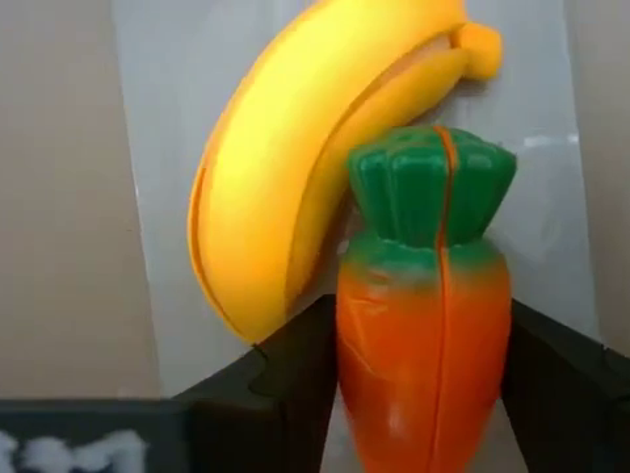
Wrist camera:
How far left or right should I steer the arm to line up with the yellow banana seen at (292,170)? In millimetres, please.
left: 27
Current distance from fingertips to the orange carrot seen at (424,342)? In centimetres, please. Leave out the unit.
3.4
